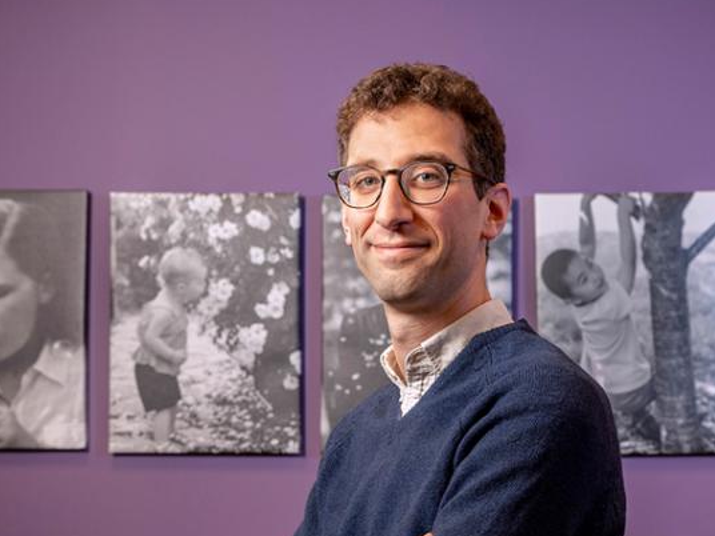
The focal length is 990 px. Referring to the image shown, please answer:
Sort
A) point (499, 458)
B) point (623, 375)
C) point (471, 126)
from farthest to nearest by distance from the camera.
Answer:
point (623, 375) → point (471, 126) → point (499, 458)

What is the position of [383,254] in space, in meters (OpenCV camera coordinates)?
(0.04, -0.02, 1.43)

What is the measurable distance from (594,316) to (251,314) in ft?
3.07

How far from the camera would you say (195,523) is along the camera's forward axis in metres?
2.76

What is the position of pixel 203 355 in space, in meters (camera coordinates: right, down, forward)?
(-0.42, 0.24, 2.73)

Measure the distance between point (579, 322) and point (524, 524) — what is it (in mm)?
1514

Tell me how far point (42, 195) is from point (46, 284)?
248 mm

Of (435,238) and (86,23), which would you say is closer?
(435,238)

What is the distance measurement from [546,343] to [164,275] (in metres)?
1.59

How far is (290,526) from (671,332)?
1172 millimetres

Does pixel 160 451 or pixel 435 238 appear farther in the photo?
pixel 160 451

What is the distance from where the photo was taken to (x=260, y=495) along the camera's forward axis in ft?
9.00

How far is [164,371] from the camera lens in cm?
274

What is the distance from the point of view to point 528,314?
269 centimetres

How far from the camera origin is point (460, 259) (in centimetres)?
144

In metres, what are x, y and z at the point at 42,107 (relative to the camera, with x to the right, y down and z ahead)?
(-0.88, -0.45, 2.86)

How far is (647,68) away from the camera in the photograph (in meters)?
2.72

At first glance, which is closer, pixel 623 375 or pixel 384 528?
pixel 384 528

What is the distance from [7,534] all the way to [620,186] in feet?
6.42

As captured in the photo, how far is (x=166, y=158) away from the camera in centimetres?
282

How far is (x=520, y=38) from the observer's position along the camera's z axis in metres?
2.76

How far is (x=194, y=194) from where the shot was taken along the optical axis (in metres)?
2.77

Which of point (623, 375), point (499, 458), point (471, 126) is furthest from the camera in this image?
point (623, 375)
